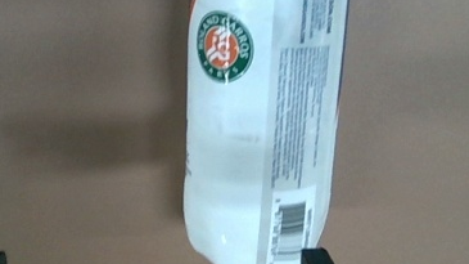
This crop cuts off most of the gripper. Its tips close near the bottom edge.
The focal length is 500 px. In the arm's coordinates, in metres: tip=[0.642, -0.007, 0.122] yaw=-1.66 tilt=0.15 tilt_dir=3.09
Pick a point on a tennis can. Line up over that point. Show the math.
Tennis can: pixel (273, 23)
Where the gripper would land: (165, 121)
Offset right in the image ≈ 0.047 m
Offset up in the image ≈ 0.068 m
Image right, in the arm's axes = (cos(yaw), sin(yaw)) = (cos(-1.66), sin(-1.66)) = (-0.089, -0.996)
Image up, in the arm's axes = (-sin(yaw), cos(yaw)) = (0.996, -0.089)
Move = offset right · image right + offset up · image up = 0.047 · (-0.089, -0.996) + 0.068 · (0.996, -0.089) = (0.064, -0.053) m
Goal = tip + move = (0.642, -0.007) + (0.064, -0.053) = (0.706, -0.060) m
Distance to move = √(0.064² + (-0.053)²) = 0.083 m
Lined up before moving (within 0.02 m)? 0.083 ≥ 0.02, so no
